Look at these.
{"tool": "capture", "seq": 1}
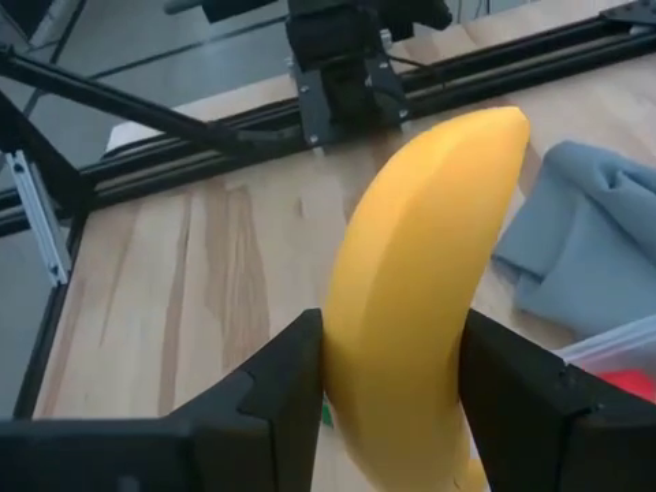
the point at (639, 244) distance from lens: 0.322 metres.
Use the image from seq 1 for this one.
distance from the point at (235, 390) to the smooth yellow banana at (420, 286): 0.039 metres.
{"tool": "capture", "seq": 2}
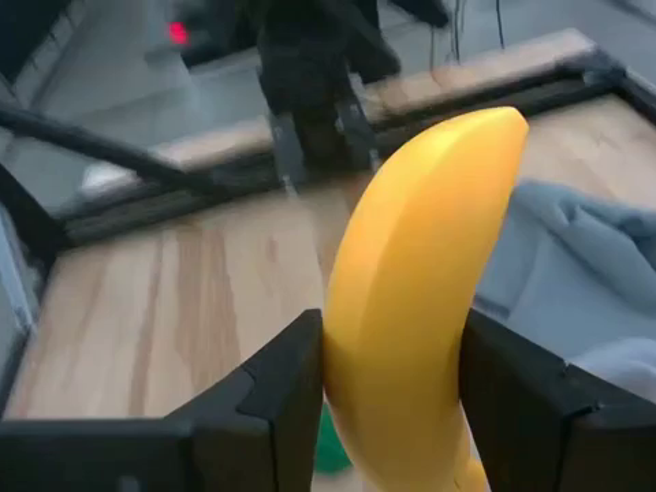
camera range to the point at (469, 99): 0.565 metres.
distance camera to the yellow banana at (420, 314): 0.087 metres.
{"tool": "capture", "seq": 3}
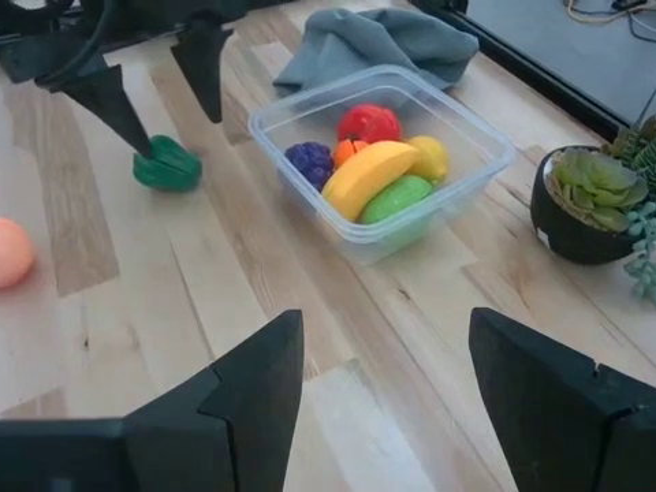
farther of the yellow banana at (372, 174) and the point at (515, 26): The point at (515, 26).
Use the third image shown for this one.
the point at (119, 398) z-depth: 0.294 metres.
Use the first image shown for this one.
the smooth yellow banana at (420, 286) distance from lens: 0.085 metres.
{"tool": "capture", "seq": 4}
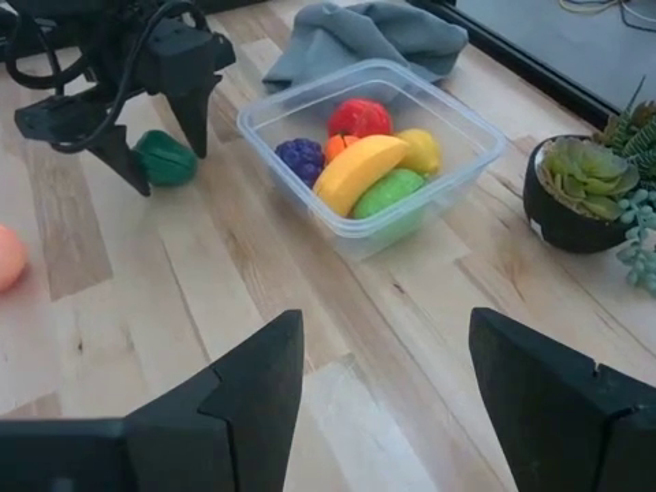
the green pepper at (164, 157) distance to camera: 0.392 metres.
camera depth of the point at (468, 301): 0.333 metres.
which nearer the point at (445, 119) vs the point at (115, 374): The point at (115, 374).
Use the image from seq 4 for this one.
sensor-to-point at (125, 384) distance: 0.300 metres.
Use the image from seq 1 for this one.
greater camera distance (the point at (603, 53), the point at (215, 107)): The point at (215, 107).
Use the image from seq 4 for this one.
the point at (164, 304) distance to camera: 0.338 metres.
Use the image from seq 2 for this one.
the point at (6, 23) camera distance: 3.267 metres.
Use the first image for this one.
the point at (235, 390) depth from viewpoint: 0.066 metres.
